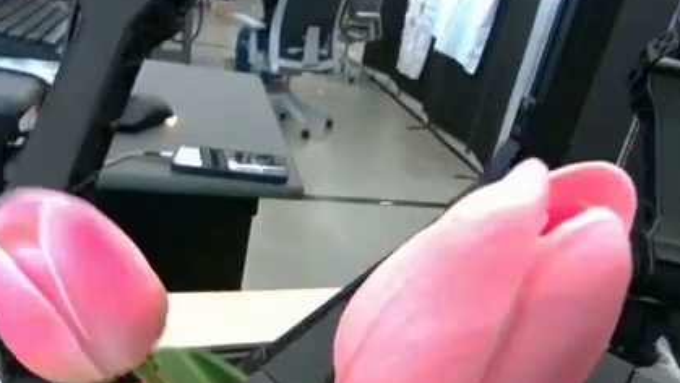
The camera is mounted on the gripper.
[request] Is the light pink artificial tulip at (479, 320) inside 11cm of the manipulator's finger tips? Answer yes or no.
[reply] Yes.
